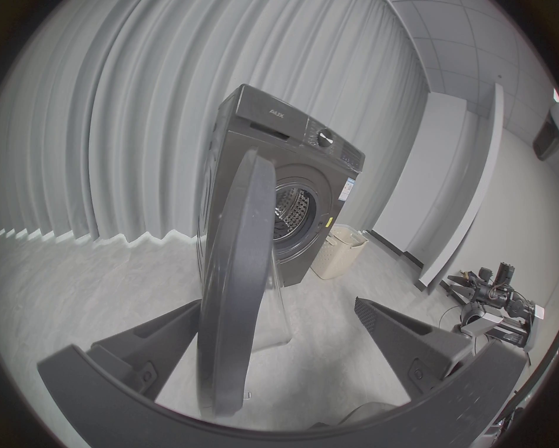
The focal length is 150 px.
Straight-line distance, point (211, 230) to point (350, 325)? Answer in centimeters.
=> Just about 92.4 cm.
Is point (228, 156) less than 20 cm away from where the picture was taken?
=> No
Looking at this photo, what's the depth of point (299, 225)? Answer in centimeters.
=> Approximately 74.6 cm.
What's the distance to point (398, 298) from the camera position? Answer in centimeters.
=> Somewhere near 112.0 cm.
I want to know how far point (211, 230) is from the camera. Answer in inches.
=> Depth: 17.8 in.
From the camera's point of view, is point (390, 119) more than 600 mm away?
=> Yes
